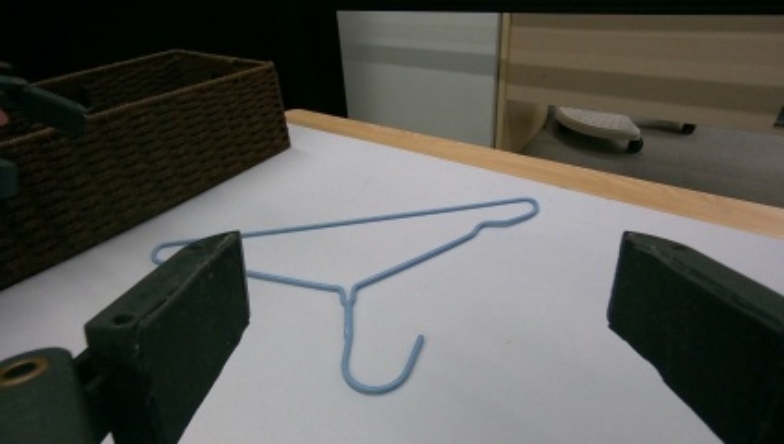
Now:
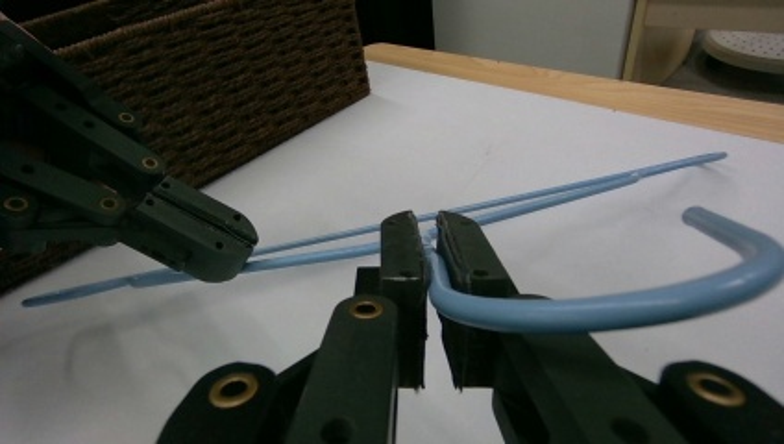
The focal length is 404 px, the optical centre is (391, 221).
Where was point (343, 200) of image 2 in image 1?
[273, 212]
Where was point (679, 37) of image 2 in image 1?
[536, 110]
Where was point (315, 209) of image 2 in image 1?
[255, 218]
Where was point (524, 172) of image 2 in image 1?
[384, 194]
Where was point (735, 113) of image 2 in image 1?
[507, 162]
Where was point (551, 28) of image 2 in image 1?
[440, 98]
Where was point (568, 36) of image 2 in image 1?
[453, 104]
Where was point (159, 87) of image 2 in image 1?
[148, 140]
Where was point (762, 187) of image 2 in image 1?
[499, 198]
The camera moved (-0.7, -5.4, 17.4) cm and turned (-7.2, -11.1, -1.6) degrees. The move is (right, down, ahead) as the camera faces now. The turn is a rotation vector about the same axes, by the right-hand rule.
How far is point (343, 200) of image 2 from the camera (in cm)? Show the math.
Match in image 1: (273, 212)
Lens distortion: small
Corrected for the turn = (273, 212) rotated by (7.2, 11.1, 1.6) degrees = (355, 160)
Disparity in y = 160 − 200 = -40 px
Pixels from centre = 160 − 221 = -61 px
Depth = (focal length × move down − pixels from centre × move ahead) / disparity = (404 × (-5.4) − (-61) × 17.4) / (-40) = (-2181.6 − (-1061.4)) / (-40) = -1120.2 / (-40) = 28.0 cm
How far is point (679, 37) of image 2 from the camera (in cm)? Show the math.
Match in image 1: (536, 110)
Lens distortion: small
Corrected for the turn = (536, 110) rotated by (7.2, 11.1, 1.6) degrees = (646, 45)
Disparity in x = 646 − 679 = -33 px
Pixels from centre = 646 − 391 = 255 px
Depth = (focal length × move right − pixels from centre × move ahead) / disparity = (404 × (-0.7) − 255 × 17.4) / (-33) = (-282.8 − 4437) / (-33) = -4719.8 / (-33) = 143.0 cm
